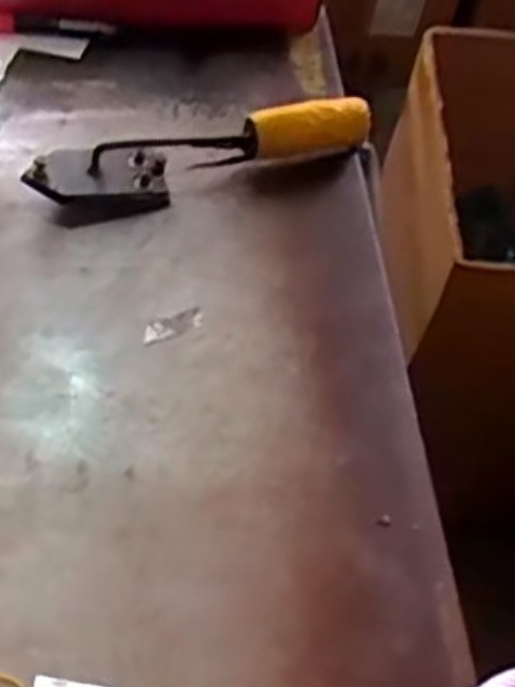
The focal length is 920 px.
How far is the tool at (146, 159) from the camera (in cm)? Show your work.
Opposite edges: (28, 188), (372, 119)
Physical size across the view: about 27.2 cm
Apparent size = sqrt((372 - 28)^2 + (188 - 119)^2) = 351 px
Distance = focal length * physical size / apparent size = 920 * 27.2 / 351 = 71.3 cm
